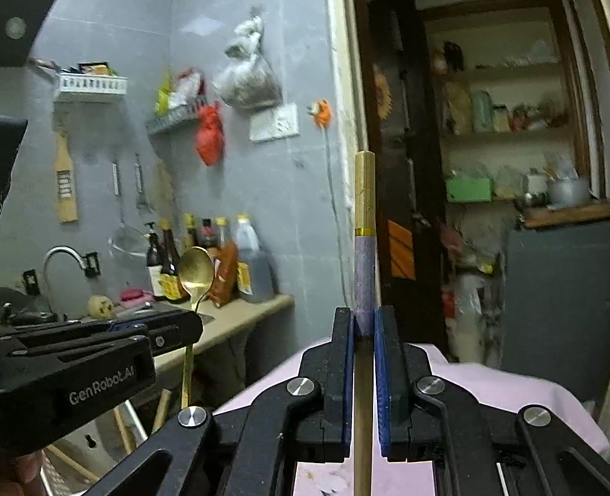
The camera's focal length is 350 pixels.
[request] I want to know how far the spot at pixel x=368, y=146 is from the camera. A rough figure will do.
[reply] 0.88 m.
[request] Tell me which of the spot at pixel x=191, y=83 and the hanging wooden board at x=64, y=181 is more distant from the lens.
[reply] The spot at pixel x=191, y=83.
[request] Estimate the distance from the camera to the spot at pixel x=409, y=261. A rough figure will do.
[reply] 1.65 m.
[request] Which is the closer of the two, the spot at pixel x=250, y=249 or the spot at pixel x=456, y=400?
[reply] The spot at pixel x=456, y=400.
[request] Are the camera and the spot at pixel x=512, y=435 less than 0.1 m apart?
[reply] Yes.
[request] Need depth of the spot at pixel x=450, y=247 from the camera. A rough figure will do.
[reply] 1.72 m.
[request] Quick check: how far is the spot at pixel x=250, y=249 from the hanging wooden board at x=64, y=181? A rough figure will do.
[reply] 0.66 m.
